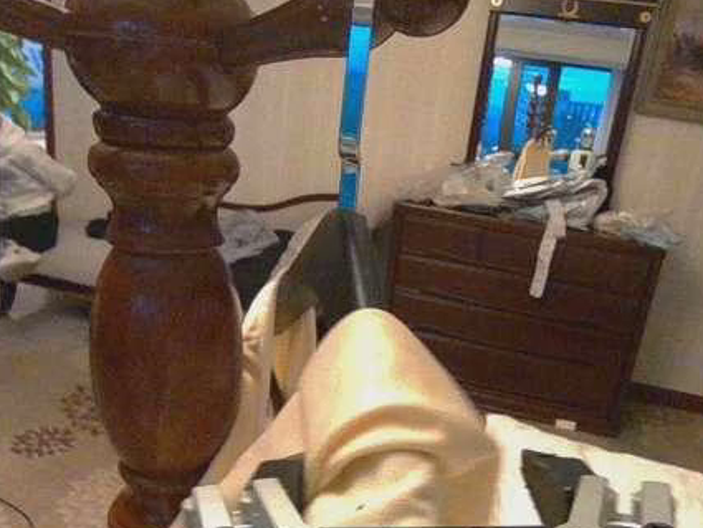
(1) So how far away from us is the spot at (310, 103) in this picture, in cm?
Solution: 349.4
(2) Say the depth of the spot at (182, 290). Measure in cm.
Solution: 34.2
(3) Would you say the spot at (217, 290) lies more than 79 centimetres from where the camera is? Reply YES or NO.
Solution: NO
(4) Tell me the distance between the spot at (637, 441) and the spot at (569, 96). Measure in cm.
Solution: 164.4
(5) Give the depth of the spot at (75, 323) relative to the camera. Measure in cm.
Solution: 343.8
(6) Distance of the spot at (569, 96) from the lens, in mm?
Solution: 3085
